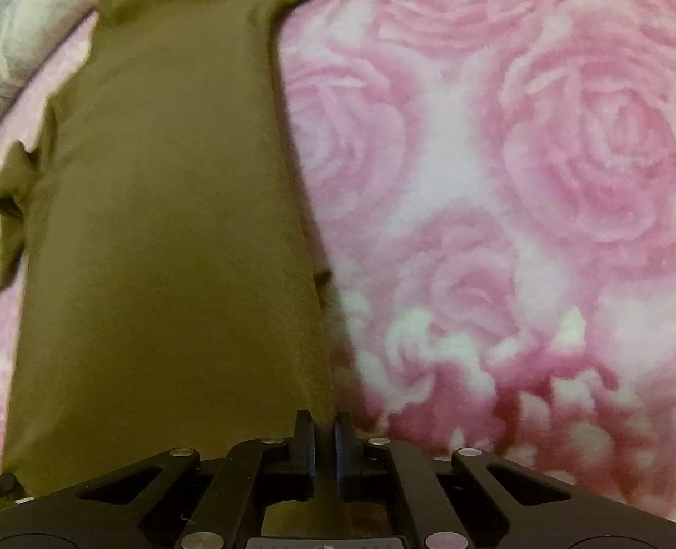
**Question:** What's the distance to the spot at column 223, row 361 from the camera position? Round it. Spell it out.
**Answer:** Eighteen centimetres.

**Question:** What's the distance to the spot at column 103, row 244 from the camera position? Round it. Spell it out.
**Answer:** Twenty-four centimetres.

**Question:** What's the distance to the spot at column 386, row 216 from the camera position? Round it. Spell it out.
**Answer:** Nineteen centimetres.

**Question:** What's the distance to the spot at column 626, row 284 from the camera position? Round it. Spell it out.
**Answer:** Thirteen centimetres.

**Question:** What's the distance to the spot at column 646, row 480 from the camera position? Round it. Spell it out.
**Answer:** Eleven centimetres.

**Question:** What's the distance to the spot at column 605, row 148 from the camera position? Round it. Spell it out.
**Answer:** Fourteen centimetres.

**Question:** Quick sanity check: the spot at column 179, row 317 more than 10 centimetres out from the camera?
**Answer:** Yes.

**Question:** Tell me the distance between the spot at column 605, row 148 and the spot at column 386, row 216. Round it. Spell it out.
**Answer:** Eleven centimetres.

